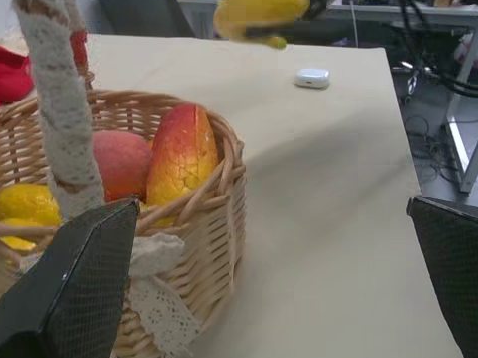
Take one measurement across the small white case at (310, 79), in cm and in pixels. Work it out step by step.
Physical size ≈ 5.4 cm
Edges: (294, 79), (329, 79)
Size in pixels = 329 − 294 = 35 px
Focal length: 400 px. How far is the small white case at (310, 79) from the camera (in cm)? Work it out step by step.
Distance = focal length × physical size ÷ size in pixels = 400 × 5.4 ÷ 35 = 61.7 cm
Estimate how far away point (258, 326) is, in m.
0.25
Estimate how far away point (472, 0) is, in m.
0.35
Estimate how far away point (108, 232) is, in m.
0.08
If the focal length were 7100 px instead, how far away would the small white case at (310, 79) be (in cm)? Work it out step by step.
Distance = focal length × physical size ÷ size in pixels = 7100 × 5.4 ÷ 35 = 1095.4 cm
